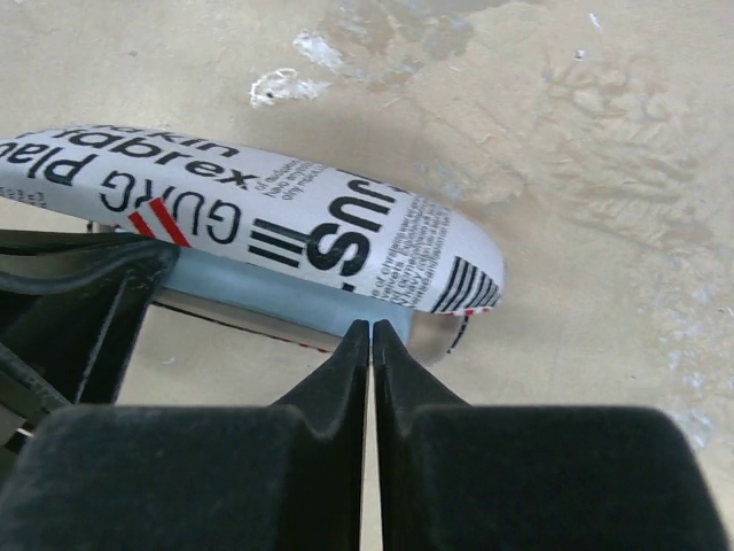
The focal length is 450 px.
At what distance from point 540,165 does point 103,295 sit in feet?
0.564

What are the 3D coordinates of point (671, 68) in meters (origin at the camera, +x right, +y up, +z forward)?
(0.117, 0.084, 0.175)

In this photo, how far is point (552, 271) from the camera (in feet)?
0.637

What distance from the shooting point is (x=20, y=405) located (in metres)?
0.104

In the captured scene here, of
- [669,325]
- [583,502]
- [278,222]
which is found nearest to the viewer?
[583,502]

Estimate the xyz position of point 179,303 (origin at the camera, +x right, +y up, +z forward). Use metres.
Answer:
(-0.087, -0.010, 0.200)

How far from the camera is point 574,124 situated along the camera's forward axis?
181 mm

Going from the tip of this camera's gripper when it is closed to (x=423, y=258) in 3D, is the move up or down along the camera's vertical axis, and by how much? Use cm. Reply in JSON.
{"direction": "up", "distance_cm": 2.2}

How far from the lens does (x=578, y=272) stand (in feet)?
0.635

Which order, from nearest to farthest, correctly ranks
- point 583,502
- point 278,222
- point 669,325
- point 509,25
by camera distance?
point 583,502, point 278,222, point 509,25, point 669,325

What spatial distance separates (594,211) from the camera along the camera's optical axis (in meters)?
0.188

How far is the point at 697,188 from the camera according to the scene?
0.183 metres

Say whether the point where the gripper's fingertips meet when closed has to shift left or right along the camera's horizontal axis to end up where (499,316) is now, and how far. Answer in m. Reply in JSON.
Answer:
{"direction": "right", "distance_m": 0.057}

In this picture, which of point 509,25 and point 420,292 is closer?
point 420,292

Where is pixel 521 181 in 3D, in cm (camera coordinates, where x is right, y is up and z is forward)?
(6.1, 4.1, 18.7)

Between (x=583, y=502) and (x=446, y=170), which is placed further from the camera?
(x=446, y=170)

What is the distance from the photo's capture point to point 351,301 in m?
0.194

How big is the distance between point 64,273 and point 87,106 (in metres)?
0.105

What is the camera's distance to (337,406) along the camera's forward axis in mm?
79

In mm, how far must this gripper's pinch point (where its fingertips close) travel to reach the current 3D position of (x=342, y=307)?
47

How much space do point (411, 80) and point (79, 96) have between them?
14.1 centimetres

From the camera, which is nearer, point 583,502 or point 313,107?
point 583,502

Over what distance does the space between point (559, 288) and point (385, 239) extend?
111 millimetres

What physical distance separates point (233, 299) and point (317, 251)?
0.323ft

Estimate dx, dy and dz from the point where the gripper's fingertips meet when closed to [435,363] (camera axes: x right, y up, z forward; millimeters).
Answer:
(29, -22, 57)

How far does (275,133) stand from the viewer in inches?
7.43

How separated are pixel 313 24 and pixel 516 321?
0.151m
